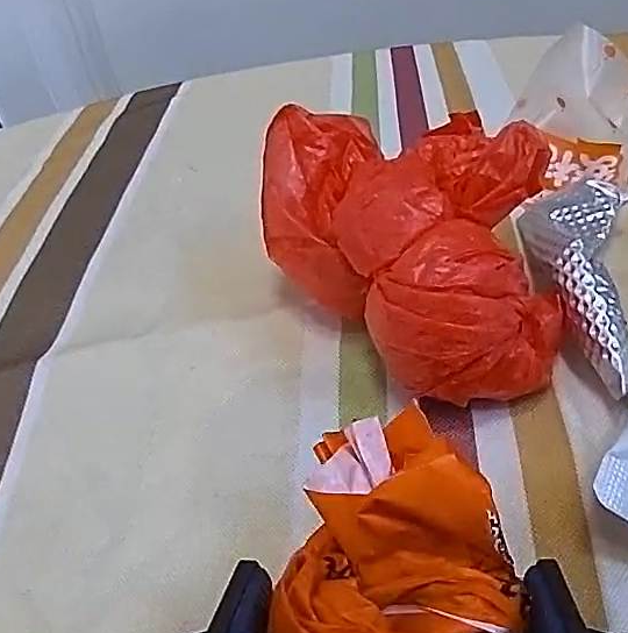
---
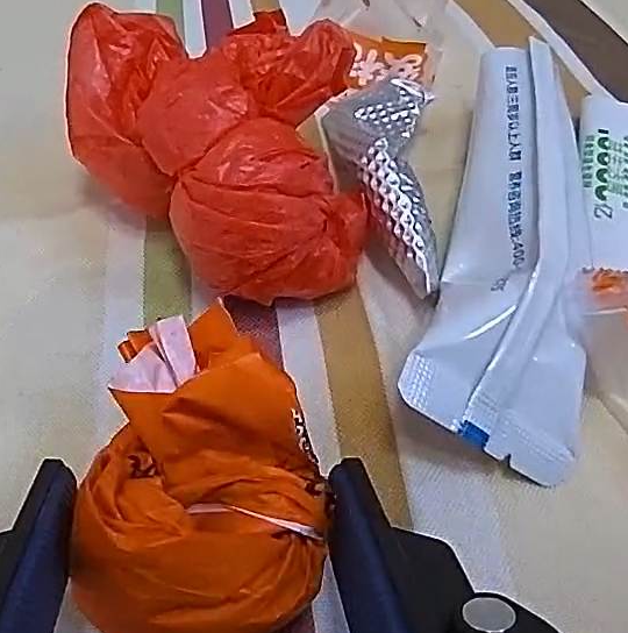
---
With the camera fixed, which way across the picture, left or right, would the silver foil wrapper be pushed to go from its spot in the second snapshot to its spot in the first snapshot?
right

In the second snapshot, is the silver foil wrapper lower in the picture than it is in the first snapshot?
no

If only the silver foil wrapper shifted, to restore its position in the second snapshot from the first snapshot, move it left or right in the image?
left

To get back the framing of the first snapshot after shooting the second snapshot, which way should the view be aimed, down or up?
up

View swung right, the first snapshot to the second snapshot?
yes

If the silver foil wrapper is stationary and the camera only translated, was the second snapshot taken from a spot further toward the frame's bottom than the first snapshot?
yes

